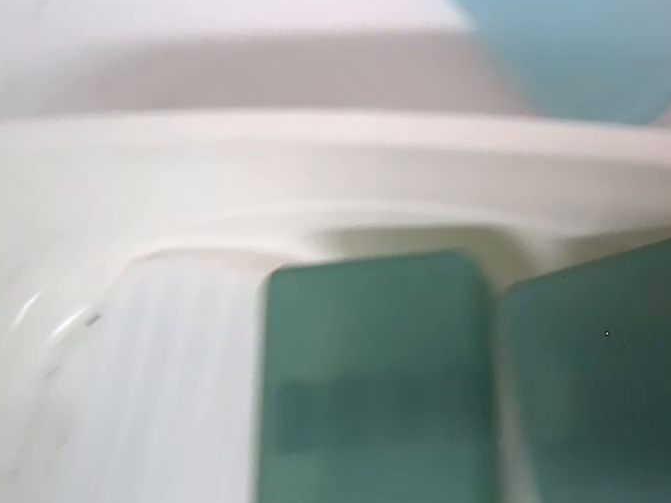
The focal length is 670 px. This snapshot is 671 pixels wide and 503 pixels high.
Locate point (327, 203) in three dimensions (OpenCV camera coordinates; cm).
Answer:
(0.0, -1.5, 24.1)

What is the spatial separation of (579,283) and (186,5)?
22.3 centimetres

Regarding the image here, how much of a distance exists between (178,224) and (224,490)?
9.5 centimetres

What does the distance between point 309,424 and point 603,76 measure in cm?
14.8

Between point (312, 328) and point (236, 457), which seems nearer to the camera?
point (312, 328)

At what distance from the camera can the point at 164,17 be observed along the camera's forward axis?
33.4 cm

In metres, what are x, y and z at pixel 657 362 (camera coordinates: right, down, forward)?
(0.084, 0.028, 0.164)

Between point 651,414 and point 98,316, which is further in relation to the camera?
point 98,316

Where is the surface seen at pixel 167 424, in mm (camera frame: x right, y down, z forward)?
(-56, 60, 281)

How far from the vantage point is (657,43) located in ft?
0.738

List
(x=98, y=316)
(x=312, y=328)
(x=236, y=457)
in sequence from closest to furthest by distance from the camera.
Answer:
(x=312, y=328) → (x=236, y=457) → (x=98, y=316)

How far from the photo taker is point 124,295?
1.000 ft

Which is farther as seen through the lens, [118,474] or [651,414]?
[118,474]

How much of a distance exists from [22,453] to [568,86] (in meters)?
0.244

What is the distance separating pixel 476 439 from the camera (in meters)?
0.186

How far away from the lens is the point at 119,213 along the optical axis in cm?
29.2

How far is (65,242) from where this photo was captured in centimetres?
31.9

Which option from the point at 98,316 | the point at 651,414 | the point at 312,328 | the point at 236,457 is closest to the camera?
the point at 651,414

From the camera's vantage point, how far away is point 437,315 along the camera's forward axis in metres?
0.200

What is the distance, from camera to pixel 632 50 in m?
0.227

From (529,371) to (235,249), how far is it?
0.138 metres

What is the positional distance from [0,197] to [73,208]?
0.81 inches

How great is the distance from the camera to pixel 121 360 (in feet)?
0.977
